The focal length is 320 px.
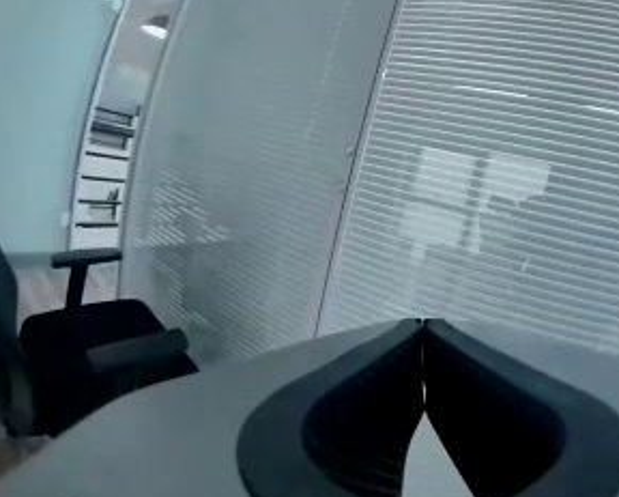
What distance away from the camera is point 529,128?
1.780 ft

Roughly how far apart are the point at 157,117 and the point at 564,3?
5.098 ft

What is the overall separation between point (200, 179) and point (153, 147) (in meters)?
0.40

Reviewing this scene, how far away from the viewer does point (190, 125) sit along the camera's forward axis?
122.7 cm

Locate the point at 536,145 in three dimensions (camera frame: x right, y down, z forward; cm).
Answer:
(46.6, -20.0, 54.0)

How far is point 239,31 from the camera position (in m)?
1.06

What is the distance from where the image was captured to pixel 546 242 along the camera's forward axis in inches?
21.87

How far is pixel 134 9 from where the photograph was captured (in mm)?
1955

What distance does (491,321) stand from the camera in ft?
2.12

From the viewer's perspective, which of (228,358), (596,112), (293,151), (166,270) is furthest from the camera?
(166,270)

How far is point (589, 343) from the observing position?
1.710ft

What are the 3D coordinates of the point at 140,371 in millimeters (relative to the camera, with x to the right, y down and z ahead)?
(-412, 303, 809)

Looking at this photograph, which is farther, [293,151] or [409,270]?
[293,151]

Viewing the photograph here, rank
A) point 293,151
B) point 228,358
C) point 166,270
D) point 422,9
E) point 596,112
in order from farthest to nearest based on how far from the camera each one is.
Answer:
point 166,270 → point 228,358 → point 293,151 → point 422,9 → point 596,112

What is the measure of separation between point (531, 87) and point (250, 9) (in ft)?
3.37

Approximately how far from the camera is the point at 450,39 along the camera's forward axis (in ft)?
2.03

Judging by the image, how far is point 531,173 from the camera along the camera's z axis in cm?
55.4

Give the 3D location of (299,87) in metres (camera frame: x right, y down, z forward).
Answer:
(-0.048, -0.469, 0.903)

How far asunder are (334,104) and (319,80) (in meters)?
0.10

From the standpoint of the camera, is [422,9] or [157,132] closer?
[422,9]

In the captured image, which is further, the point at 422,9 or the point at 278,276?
the point at 278,276

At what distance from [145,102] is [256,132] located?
815mm

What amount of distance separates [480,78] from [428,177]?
266mm
